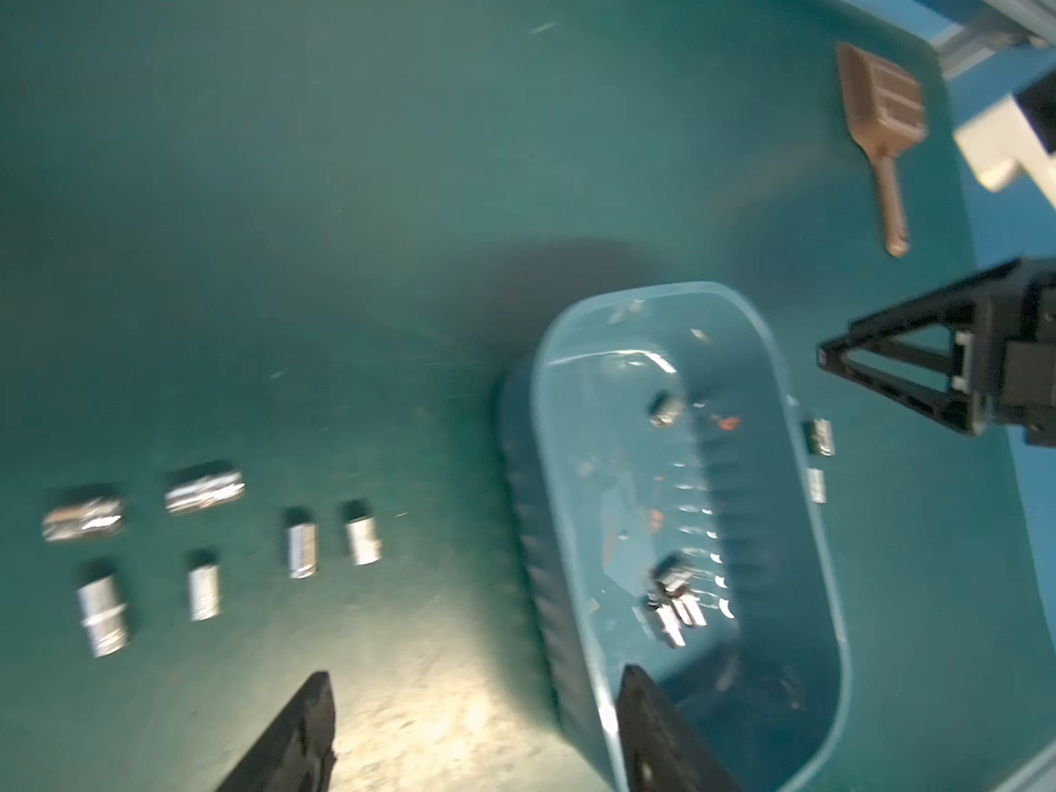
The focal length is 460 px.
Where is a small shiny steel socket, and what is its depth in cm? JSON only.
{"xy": [100, 600], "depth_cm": 17.3}
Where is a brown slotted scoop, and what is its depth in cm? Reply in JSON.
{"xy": [882, 94], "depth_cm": 41.8}
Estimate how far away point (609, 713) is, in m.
0.19
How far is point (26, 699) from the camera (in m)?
0.17
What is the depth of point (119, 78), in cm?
20.3
